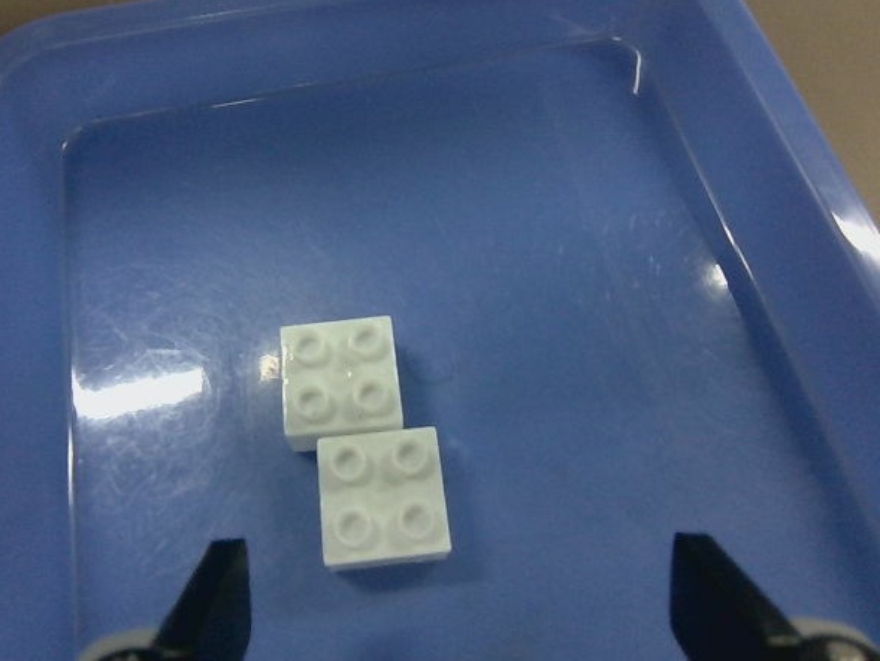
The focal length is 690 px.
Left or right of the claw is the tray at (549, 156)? right
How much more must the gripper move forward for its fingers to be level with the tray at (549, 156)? 3.7 in
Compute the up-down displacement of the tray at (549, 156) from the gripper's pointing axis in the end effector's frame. up: 4.0 in
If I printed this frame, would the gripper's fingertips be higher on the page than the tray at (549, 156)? no
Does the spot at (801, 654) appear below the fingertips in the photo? yes
